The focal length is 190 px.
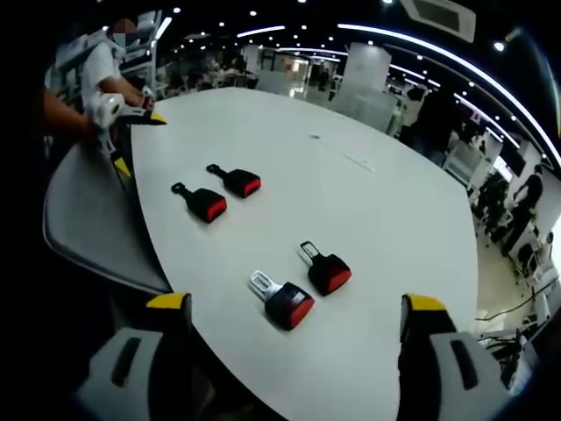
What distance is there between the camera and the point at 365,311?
0.738 ft

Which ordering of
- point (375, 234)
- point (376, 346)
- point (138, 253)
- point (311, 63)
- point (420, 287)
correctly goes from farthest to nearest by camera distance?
point (311, 63), point (375, 234), point (420, 287), point (138, 253), point (376, 346)

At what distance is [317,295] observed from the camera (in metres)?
0.24

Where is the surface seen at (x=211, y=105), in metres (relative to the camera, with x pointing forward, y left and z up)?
(0.924, 0.461, 0.665)

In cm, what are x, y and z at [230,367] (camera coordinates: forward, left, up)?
(15.5, 6.7, -17.9)

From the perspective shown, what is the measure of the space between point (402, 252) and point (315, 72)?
5.99m

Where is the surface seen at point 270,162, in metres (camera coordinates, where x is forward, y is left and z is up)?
(0.471, 0.043, 0.135)

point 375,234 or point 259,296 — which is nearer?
point 259,296

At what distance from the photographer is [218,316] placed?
20.0 cm

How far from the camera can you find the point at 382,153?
2.174ft

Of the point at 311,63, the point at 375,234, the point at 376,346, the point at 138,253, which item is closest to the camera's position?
the point at 376,346

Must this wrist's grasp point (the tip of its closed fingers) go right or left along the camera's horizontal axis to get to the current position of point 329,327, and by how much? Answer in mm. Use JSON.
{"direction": "right", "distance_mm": 51}

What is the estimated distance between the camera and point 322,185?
427 millimetres

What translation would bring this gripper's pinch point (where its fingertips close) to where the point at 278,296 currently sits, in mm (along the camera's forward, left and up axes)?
(83, 15, -38)

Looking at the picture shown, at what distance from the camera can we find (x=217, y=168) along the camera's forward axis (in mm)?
415

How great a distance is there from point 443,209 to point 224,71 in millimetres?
6176

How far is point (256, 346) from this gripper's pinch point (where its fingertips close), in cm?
11.9

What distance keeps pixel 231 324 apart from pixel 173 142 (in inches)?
23.71

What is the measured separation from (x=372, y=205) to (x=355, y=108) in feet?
4.13

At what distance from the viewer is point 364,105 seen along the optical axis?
1195 mm

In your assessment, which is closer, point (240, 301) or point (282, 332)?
point (282, 332)

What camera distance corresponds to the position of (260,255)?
0.28 metres

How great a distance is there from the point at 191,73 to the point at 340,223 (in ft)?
19.57

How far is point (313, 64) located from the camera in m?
4.22

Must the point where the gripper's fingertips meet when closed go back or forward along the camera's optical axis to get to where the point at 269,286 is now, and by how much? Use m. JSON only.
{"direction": "forward", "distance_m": 0.114}

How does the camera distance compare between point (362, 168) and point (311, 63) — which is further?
point (311, 63)

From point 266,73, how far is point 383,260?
2.29 m
